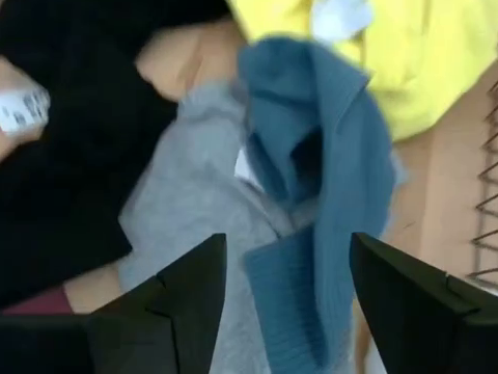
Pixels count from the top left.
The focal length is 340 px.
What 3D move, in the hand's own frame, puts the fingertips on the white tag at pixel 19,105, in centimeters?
17.8 to the left, 2.9 up, 14.6 forward

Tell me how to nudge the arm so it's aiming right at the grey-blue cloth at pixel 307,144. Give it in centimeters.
2.1 to the right, 1.1 up

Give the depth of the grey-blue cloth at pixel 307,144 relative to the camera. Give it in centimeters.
19.7

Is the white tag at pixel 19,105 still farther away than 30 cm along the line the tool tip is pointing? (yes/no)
no

